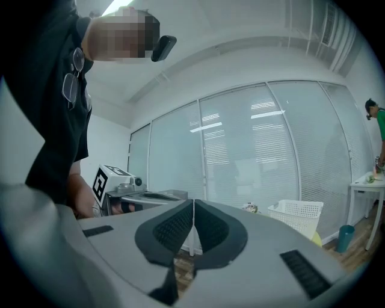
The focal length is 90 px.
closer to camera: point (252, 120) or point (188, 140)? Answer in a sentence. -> I'd say point (252, 120).
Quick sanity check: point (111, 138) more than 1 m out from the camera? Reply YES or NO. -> YES
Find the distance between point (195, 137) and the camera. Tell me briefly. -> Estimated at 1.28 m.
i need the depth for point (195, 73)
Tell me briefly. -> Around 1.55 m.
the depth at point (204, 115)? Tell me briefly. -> Maybe 1.28 m.
